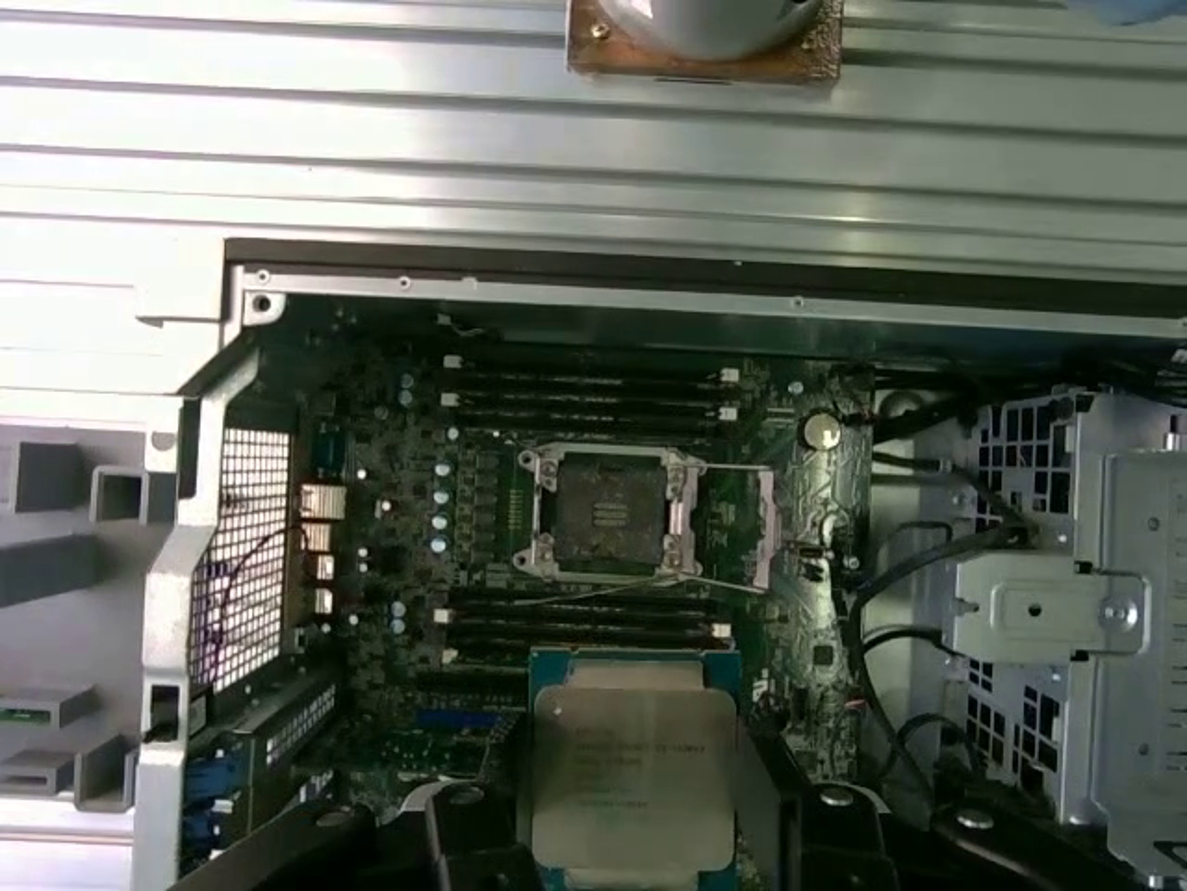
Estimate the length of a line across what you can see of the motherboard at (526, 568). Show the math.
Real span ≈ 28.8 cm
Opposite edges: (310, 563), (842, 576)
Span in pixels = √((842 − 310)² + (576 − 563)²) = 532 px
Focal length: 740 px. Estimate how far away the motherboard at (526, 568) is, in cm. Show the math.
Depth = focal length × real span / span in pixels = 740 × 28.8 / 532 = 40.1 cm
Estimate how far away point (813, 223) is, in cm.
42.9
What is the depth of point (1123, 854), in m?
0.283
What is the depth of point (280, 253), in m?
0.255
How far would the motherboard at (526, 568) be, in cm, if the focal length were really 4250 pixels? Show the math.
Depth = focal length × real span / span in pixels = 4250 × 28.8 / 532 = 230.1 cm
